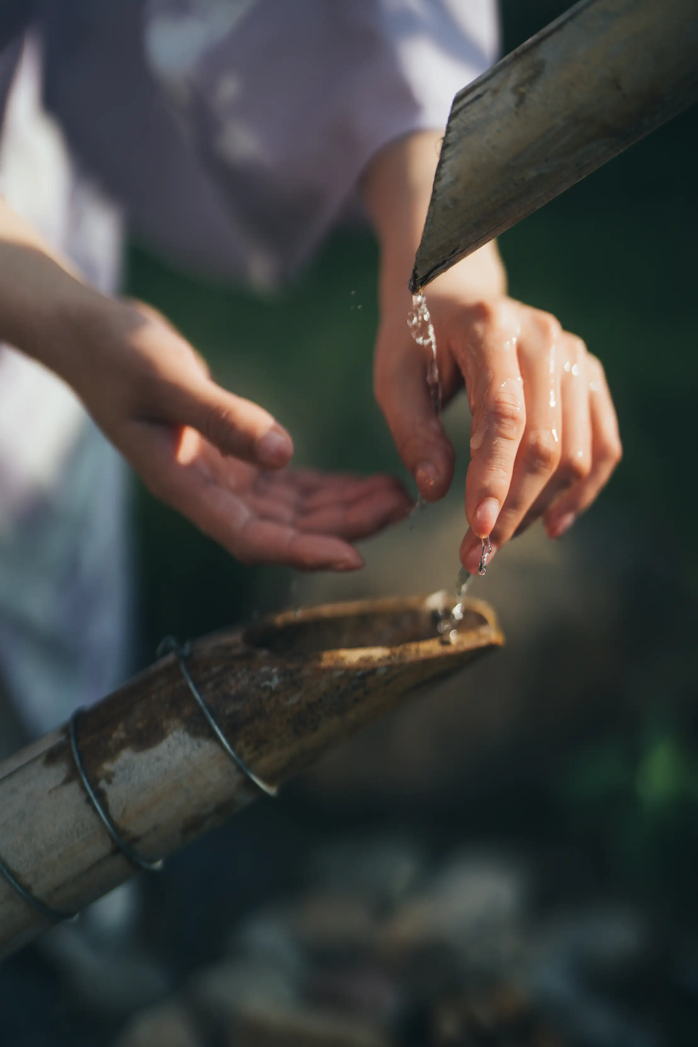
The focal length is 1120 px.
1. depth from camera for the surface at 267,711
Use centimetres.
Estimated at 45.7 cm.
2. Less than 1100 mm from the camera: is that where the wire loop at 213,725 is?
Yes
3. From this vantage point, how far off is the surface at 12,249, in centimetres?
That's 52.5 cm.
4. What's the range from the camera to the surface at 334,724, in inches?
Around 18.3 in.
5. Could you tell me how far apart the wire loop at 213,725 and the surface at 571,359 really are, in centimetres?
Approximately 23.0 cm.
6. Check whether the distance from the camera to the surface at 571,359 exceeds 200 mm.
Yes
